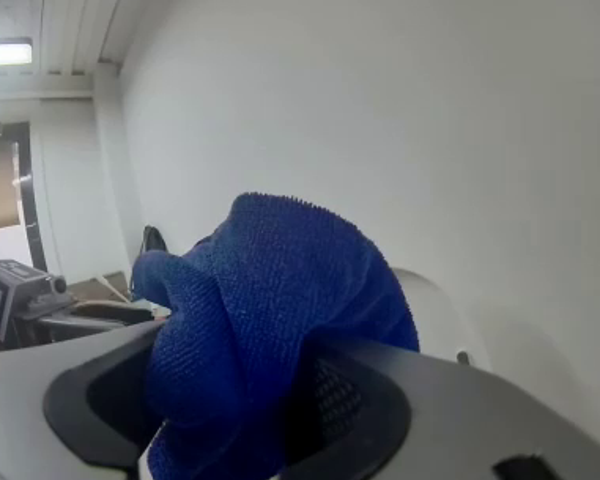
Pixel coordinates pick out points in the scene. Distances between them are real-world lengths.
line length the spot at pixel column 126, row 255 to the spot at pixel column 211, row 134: 41.6 inches
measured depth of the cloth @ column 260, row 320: 3.1 inches
